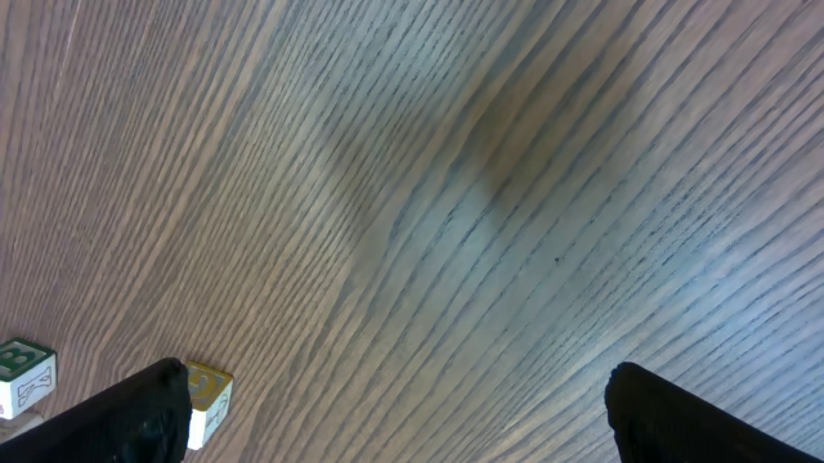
Input: gripper pushed 9 inches where it points... still short of the block located at (27, 359)?
Output: no
Input: How far does the block located at (27, 359) sit to either side of the jaws in inches?
Output: left 9.4
